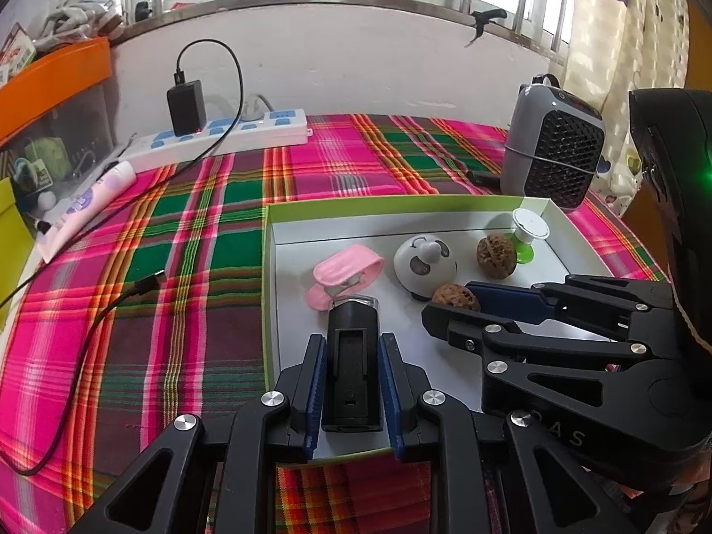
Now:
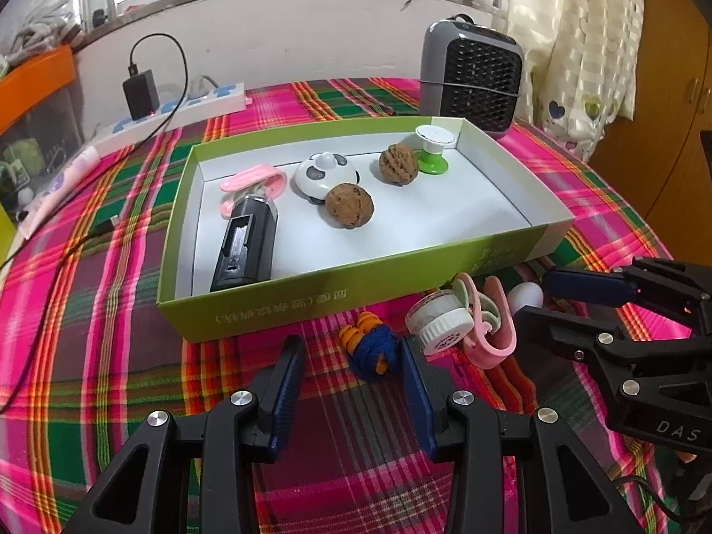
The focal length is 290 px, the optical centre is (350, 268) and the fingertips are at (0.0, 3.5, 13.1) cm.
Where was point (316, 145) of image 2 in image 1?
[407, 218]
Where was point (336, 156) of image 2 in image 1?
[439, 244]
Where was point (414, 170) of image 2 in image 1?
[513, 267]
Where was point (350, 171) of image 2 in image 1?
[451, 263]
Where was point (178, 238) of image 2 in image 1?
[270, 339]
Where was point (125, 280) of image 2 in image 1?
[184, 368]
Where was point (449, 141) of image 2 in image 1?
[545, 233]
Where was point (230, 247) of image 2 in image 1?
[341, 370]
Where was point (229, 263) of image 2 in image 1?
[345, 395]
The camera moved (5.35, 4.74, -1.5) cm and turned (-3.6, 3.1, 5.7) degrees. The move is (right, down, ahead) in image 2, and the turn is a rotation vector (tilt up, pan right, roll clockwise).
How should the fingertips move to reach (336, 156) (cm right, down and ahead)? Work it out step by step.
Match in image 1: (439, 244)
Lens distortion: small
Without the rotation = (439, 244) rotated by (3.6, -3.1, -5.7) degrees = (419, 218)
Parallax in x = 419 - 336 = 83 px
Pixels from centre = 419 - 350 = 69 px
Depth = (focal length * move right - pixels from centre * move ahead) / parallax = (290 * 5.35 - 69 * (-1.5)) / 83 = (1551.5 - (-103.5)) / 83 = 1655 / 83 = 19.9 cm
Right of the camera: about -1.1 cm
Down from the camera: about -8.2 cm
From the fingertips = (right, down, depth) - fingertips = (-1.1, -8.2, 19.9) - (0.0, 3.5, 13.1) = (-1.1, -11.7, 6.8) cm
Would the fingertips close on that exact spot? no
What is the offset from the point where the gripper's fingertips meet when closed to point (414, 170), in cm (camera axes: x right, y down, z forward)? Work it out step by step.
Match in image 1: (513, 267)
Lens distortion: too large to triangulate
Depth by eye: about 19.4 cm
Right of the camera: about 4.5 cm
Down from the camera: about -6.9 cm
From the fingertips = (right, down, depth) - fingertips = (4.5, -6.9, 19.4) - (0.0, 3.5, 13.1) = (4.5, -10.4, 6.3) cm
Would the fingertips close on that exact spot? no
